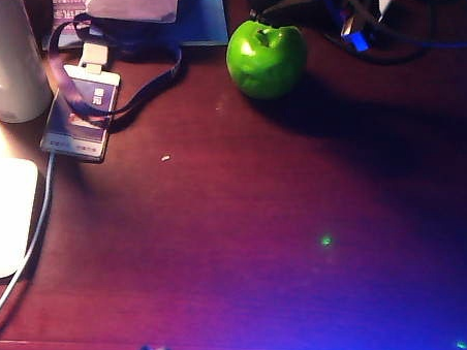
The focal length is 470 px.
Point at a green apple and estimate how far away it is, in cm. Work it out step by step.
Position in the image: (266, 57)
Endpoints: (226, 55), (305, 66)
Size in the image = sqrt((305 - 226)^2 + (66 - 55)^2) = 80 px
Actual size ≈ 8.0 cm
Distance = focal length * actual size / size in the image = 470 * 8.0 / 80 = 47.0 cm
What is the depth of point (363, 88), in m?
0.532
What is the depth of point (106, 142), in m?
0.469
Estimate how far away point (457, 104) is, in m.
0.532
